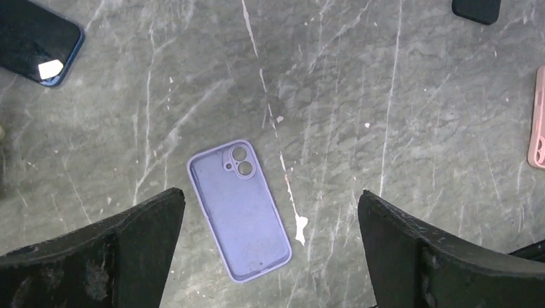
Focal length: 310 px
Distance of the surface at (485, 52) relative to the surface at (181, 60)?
0.409 m

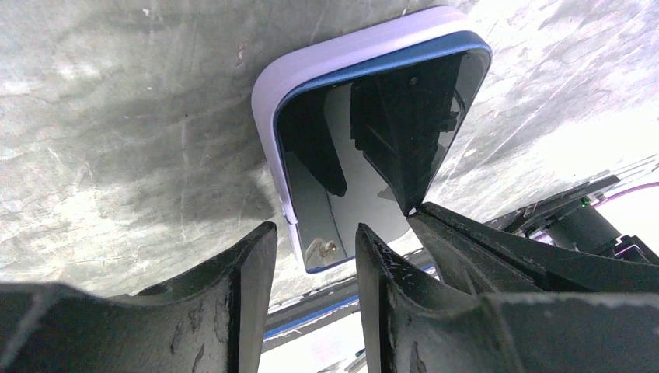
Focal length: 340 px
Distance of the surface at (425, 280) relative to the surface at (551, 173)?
0.293 m

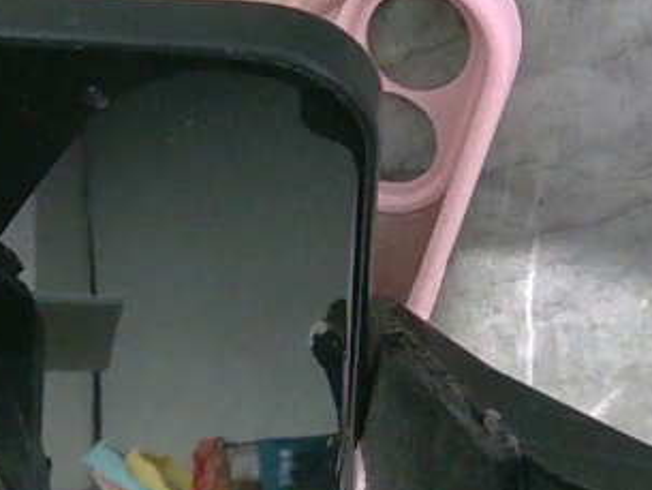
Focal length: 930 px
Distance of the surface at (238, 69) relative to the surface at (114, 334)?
0.053 m

